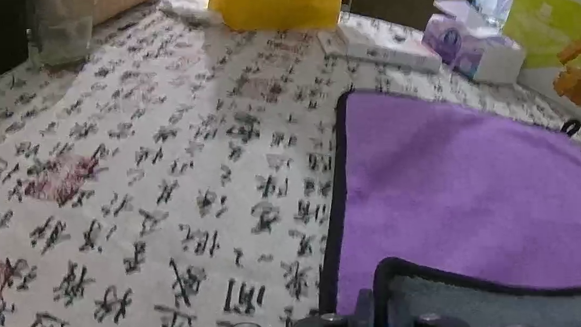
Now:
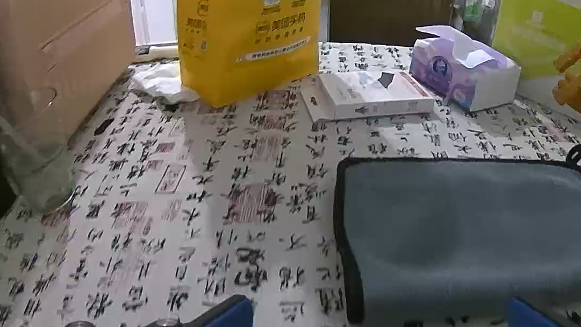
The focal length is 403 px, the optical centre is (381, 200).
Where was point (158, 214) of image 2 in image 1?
[165, 81]
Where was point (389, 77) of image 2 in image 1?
[402, 39]
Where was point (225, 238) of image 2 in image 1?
[225, 104]
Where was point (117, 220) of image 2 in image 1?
[124, 81]
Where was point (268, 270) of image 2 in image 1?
[261, 132]
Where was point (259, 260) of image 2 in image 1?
[255, 123]
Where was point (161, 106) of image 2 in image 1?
[185, 22]
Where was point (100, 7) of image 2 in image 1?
out of view
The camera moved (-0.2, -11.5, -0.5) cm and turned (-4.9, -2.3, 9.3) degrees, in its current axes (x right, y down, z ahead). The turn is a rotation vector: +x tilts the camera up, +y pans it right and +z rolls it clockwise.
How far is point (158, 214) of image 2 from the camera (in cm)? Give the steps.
Same point in image 1: (165, 81)
Lens distortion: too large to triangulate
Estimated depth ≈ 32.2 cm
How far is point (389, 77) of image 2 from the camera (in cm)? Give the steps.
Same point in image 1: (402, 39)
Lens distortion: too large to triangulate
Estimated depth ≈ 52.8 cm
